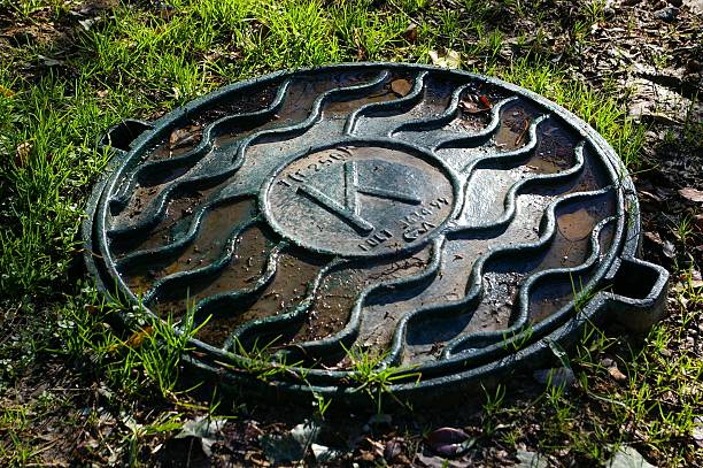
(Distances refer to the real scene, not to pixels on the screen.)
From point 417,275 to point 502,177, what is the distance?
63 cm

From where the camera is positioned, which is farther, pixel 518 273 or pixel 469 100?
pixel 469 100

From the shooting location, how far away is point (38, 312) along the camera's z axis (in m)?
2.79

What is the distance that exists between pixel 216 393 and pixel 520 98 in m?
1.82

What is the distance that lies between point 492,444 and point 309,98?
1.72 metres

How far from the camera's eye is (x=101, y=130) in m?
3.43

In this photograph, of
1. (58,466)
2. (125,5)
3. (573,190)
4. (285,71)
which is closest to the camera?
(58,466)

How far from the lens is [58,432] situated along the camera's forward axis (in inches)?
96.0

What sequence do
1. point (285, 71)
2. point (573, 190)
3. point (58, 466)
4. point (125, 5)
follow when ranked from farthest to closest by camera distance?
point (125, 5), point (285, 71), point (573, 190), point (58, 466)

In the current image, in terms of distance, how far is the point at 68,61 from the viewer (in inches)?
154

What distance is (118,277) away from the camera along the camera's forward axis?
2721 millimetres

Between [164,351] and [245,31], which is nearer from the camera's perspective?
[164,351]

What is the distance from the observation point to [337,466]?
7.61ft

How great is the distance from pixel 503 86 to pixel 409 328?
140 cm

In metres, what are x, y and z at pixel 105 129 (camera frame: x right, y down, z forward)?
(-1.01, -0.43, 3.41)

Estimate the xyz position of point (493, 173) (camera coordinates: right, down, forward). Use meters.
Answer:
(0.53, -0.23, 3.10)

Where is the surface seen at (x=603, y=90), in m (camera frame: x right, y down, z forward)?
(1.16, -0.66, 3.86)

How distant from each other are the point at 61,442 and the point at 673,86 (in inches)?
120

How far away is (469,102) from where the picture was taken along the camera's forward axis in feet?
11.4

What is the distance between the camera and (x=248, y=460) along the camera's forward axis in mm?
2338

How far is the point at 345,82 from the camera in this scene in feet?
11.8

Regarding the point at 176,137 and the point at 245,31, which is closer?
the point at 176,137

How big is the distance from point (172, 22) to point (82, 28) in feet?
1.48
